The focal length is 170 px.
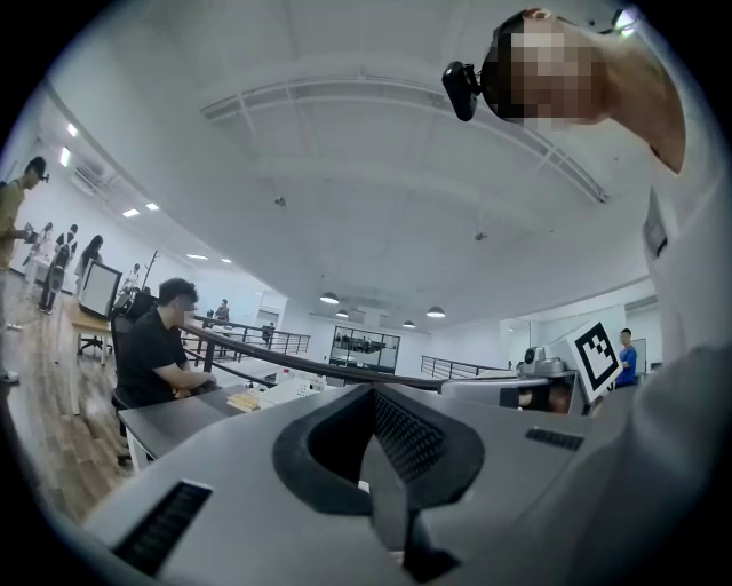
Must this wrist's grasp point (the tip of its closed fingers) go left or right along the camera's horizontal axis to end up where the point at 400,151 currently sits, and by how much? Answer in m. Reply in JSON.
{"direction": "right", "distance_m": 0.446}

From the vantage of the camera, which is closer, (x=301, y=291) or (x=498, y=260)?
(x=498, y=260)

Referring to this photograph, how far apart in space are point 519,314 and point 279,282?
566.4cm

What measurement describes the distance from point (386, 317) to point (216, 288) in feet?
19.87

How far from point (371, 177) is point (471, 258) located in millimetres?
2609

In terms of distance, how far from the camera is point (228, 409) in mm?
591

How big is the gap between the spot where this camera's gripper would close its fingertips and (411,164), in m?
2.70

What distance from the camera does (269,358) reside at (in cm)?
105.3

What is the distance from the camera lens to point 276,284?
167.69 inches

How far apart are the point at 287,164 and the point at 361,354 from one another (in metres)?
6.17

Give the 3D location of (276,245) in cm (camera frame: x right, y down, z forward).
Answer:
(-205.7, -111.5, 360.5)

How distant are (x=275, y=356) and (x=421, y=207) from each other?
285.5 centimetres

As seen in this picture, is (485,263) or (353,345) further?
(353,345)

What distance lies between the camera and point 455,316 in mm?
4818

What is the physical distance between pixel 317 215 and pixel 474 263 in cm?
348.2

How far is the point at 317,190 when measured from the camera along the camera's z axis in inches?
102.75

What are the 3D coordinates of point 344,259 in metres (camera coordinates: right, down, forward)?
(-0.548, -0.895, 4.332)

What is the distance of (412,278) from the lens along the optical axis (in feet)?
14.89

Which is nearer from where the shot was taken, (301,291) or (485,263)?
(485,263)

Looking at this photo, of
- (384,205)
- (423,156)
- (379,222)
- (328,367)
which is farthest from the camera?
(379,222)

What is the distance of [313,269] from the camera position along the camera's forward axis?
5049mm

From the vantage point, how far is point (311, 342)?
6793mm

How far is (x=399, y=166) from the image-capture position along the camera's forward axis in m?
2.06

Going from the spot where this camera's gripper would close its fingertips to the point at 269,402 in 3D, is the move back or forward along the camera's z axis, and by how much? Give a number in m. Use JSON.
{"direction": "forward", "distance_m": 0.354}

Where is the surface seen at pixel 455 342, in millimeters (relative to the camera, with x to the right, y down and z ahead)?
(2806, 1528, 4952)

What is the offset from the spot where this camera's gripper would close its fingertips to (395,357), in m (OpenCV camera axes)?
(1.072, 2.326, 6.073)

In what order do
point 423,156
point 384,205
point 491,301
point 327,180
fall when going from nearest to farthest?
1. point 423,156
2. point 327,180
3. point 384,205
4. point 491,301
